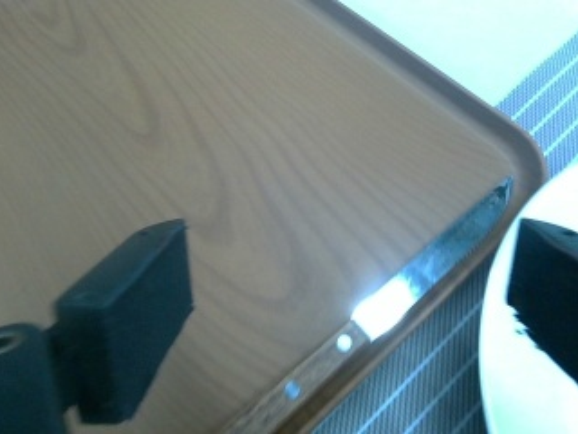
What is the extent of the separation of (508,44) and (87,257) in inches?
10.64

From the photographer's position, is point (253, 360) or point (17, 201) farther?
point (17, 201)

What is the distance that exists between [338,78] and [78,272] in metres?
0.17

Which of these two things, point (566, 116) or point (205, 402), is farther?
point (566, 116)

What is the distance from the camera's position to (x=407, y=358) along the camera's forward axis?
164 mm

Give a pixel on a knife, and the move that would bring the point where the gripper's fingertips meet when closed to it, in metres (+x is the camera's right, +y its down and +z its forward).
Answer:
(423, 266), offset (0.046, 0.016, 0.065)

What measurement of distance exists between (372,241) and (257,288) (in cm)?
5.9

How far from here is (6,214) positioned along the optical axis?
0.22 metres

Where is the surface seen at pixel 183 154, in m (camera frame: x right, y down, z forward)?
(-0.058, -0.034, 0.221)

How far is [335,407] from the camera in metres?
0.16

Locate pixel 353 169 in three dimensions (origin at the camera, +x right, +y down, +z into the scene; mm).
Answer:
(34, -25, 204)

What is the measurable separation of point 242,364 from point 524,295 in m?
0.12

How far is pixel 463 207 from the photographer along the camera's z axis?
18.8 centimetres

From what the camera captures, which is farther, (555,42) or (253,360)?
(555,42)

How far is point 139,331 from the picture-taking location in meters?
0.07

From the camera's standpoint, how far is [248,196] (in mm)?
204

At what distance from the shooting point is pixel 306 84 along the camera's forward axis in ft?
0.76

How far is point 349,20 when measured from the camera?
24.7 centimetres
